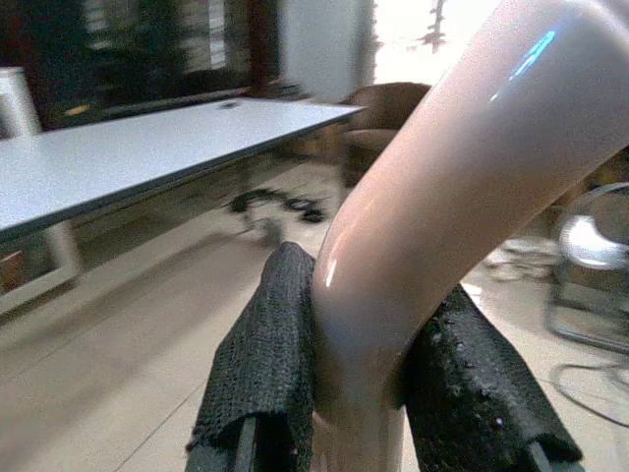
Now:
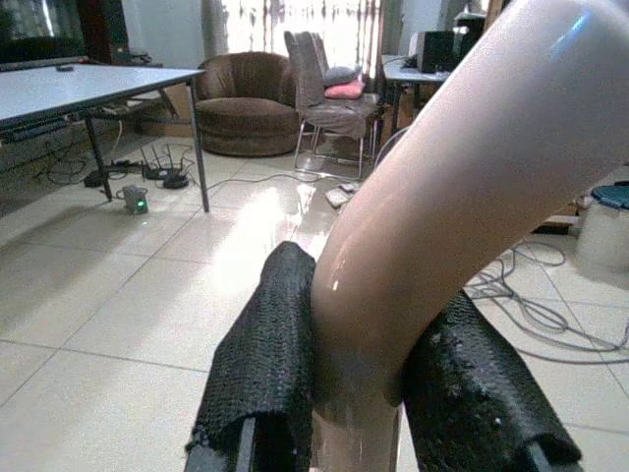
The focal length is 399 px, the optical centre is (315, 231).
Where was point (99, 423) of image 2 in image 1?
out of view
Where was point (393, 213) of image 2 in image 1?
moved
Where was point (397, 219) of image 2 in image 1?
moved
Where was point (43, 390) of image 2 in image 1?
[164, 452]
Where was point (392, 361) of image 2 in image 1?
on the gripper
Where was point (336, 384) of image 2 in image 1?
on the gripper
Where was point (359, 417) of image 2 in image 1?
on the gripper
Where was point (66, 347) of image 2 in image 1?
[190, 401]
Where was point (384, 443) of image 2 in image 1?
on the gripper
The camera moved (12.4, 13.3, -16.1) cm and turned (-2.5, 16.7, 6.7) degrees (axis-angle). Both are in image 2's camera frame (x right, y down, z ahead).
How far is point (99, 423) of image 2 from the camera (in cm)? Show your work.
Match in image 1: out of view, so can't triangulate
Estimated depth ≈ 89.0 cm
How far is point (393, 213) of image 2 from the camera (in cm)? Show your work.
Match in image 1: it moved, so can't triangulate
Estimated depth ≈ 6.2 cm
